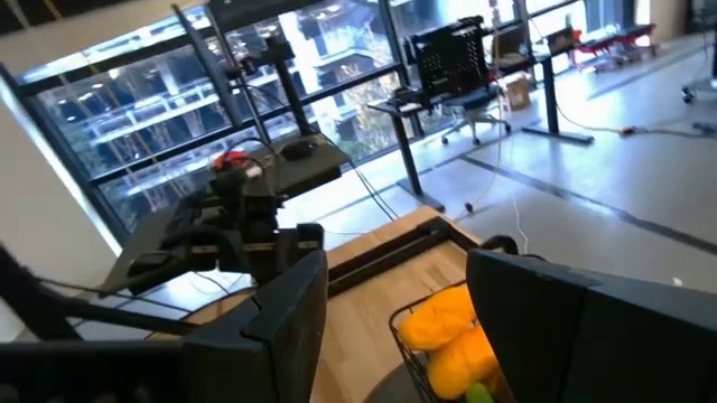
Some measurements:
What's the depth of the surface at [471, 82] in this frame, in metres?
about 2.527m
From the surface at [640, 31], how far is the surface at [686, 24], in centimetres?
about 64.4cm
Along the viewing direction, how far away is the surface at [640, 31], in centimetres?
about 411.1cm
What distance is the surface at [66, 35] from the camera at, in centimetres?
about 311.5cm
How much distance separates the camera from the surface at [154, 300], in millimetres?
about 963mm
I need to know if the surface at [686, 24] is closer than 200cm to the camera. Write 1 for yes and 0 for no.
0
